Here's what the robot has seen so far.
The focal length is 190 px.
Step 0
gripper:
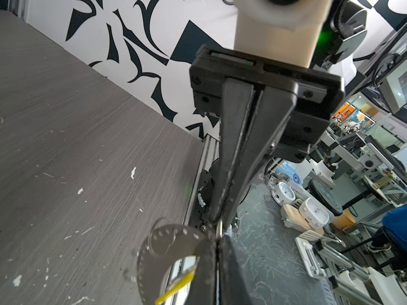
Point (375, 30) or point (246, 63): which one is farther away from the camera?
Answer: It would be point (375, 30).
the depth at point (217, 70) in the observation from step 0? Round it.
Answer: Approximately 5 inches.
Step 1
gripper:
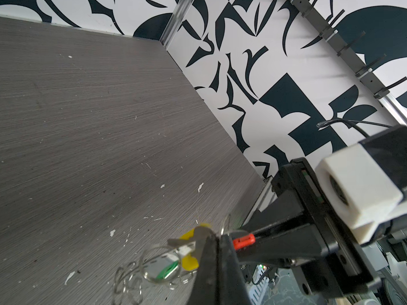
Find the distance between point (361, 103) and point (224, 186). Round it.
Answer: Somewhere around 19 inches.
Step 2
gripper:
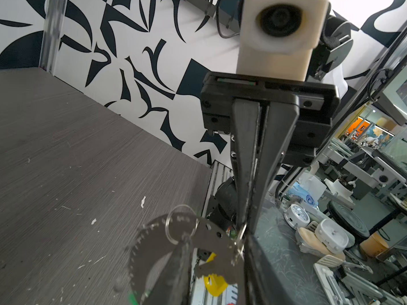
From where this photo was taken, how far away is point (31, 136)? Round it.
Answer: Estimated at 19 inches.
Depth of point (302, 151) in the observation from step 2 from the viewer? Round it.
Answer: Point (302, 151) in the observation from step 2 sits about 6 inches away.
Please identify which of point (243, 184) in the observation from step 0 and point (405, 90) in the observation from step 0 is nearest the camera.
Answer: point (243, 184) in the observation from step 0
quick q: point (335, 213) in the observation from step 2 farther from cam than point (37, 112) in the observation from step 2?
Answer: yes
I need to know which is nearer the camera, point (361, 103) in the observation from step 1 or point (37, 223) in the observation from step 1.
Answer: Point (37, 223) in the observation from step 1 is the nearer one.
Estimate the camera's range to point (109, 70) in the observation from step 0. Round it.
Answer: 28 inches from the camera.
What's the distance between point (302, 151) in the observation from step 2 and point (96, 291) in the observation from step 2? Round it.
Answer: Best guess: 14 inches.
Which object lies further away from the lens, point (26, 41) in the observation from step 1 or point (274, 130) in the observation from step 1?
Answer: Farther: point (274, 130) in the observation from step 1
